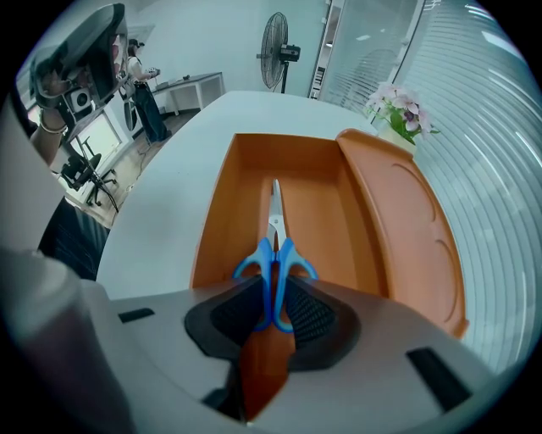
Where along the depth axis is the point at [188, 147], counting from the camera?
0.196 m
Which one is closer to the lens, the point at [236, 121] or the point at [229, 96], in this image?
the point at [236, 121]
depth of the point at [336, 120]
0.337 m
